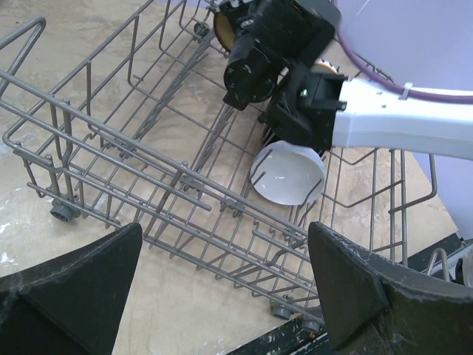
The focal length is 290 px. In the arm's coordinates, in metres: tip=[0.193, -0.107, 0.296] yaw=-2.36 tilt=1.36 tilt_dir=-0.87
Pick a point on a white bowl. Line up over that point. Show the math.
White bowl: at (293, 168)
Spot straight below the gripper: (150, 297)
Error right in the image ≈ 0.179 m
Error up in the image ≈ 0.189 m
Image right, in the arm's axes = (cos(yaw), sin(yaw)) = (cos(-2.36), sin(-2.36)) = (-0.710, -0.704)
Image up, in the arm's axes = (-sin(yaw), cos(yaw)) = (0.704, -0.710)
Move = error right · image right + error up · image up = 0.179 · (-0.710, -0.704) + 0.189 · (0.704, -0.710) = (0.006, -0.260) m
Goal = tip + move = (0.193, -0.107) + (0.006, -0.260) = (0.199, -0.367) m
Length of the move = √(0.006² + (-0.260)²) = 0.260 m
Lined up already (within 0.02 m)? 0.260 ≥ 0.02, so no
